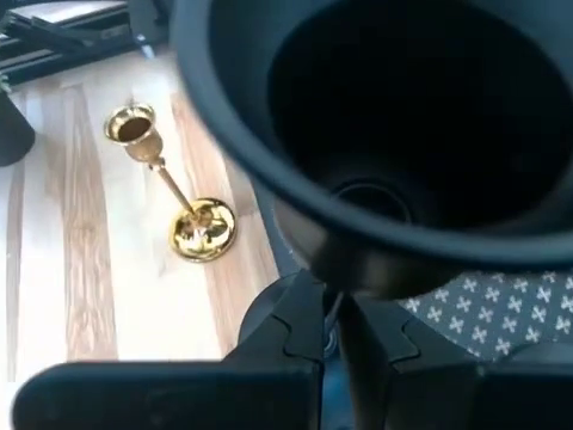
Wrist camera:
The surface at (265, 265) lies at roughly 366 millimetres from the camera.
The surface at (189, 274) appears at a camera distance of 369 millimetres.
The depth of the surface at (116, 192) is 420 millimetres.
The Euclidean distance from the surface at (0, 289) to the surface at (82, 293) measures 88 millimetres.
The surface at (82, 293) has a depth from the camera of 371 millimetres.
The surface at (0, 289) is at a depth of 383 millimetres.
